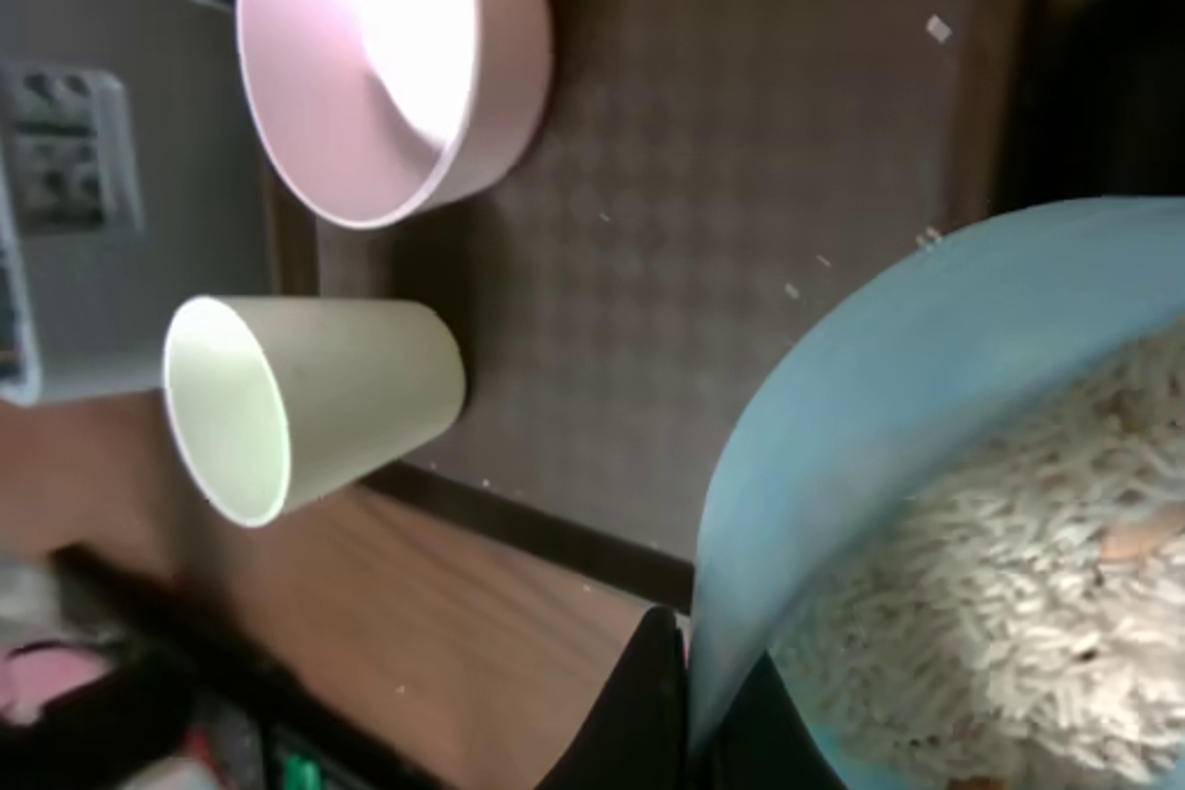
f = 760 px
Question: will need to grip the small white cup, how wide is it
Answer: 7.0 centimetres

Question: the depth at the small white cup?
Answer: 24.1 centimetres

